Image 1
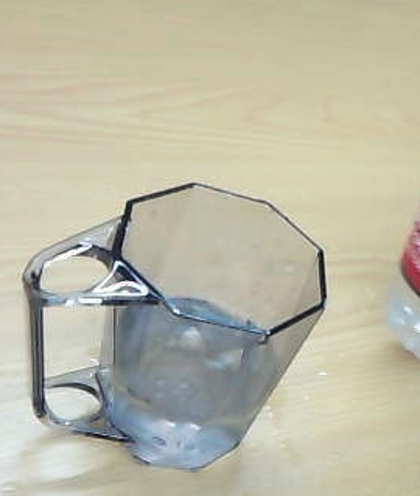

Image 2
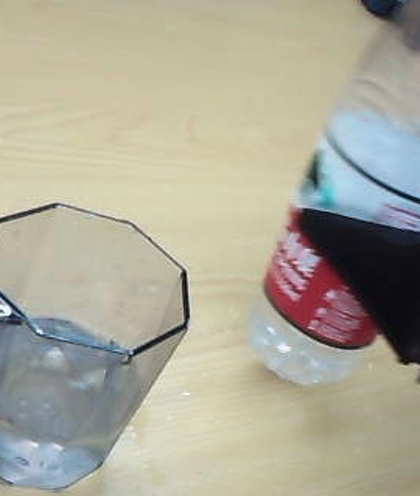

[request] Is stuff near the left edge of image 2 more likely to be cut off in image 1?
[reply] no
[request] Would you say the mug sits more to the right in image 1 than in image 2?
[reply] yes
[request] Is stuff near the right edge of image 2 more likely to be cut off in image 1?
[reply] yes
